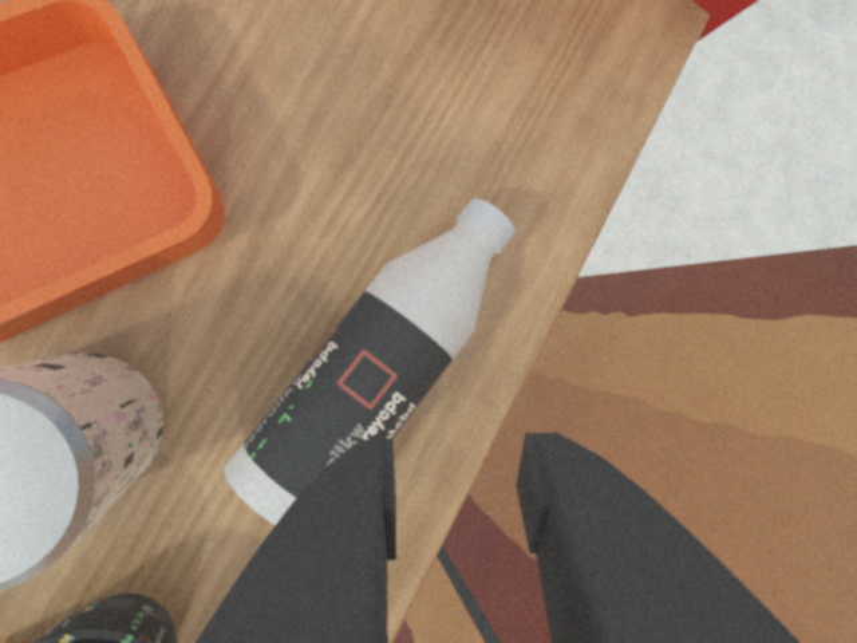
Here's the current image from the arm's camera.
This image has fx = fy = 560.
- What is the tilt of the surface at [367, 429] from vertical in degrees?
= 69
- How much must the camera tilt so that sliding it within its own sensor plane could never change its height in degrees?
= 13
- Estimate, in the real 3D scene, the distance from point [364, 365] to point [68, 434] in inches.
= 4.7
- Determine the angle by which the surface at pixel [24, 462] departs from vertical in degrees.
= 90
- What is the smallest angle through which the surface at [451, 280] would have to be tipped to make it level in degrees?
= 24
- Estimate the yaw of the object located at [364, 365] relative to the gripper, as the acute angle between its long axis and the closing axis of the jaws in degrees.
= 50
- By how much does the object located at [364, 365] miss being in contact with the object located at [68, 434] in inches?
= 1.4
